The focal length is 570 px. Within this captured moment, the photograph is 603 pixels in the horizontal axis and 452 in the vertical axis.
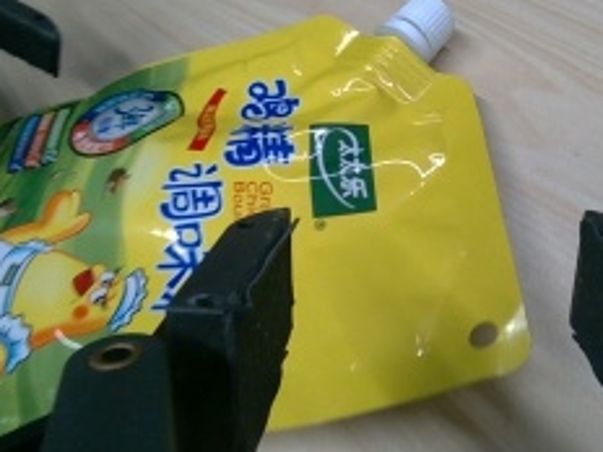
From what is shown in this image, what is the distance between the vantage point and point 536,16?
0.198 m

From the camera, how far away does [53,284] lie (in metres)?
0.176

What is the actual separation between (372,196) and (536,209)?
49 mm

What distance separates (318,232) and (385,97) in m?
0.053

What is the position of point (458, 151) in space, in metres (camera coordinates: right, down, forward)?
(0.048, -0.023, 0.168)

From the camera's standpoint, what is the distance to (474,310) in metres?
0.142

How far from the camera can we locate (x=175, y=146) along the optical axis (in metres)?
0.190

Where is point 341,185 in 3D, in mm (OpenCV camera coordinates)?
(13, -12, 169)

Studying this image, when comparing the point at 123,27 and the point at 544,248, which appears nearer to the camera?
the point at 544,248

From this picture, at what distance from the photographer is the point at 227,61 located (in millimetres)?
226

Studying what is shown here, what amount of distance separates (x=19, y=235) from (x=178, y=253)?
0.184ft

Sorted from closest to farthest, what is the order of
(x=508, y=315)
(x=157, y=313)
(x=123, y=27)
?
(x=508, y=315), (x=157, y=313), (x=123, y=27)

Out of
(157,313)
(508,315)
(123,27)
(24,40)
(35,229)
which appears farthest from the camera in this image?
(123,27)

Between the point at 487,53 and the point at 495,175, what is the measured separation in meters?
0.056

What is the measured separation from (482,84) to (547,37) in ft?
0.101

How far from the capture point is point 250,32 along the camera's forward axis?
0.250 m

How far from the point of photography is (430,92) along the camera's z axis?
0.184 m

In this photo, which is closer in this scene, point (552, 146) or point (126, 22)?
point (552, 146)

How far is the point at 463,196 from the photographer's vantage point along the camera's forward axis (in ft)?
0.523

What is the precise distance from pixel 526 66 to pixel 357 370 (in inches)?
4.78

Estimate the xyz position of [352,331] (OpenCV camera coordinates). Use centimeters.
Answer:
(1.4, 2.7, 14.8)

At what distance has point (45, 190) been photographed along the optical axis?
0.200 meters

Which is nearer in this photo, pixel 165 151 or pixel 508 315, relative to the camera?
pixel 508 315
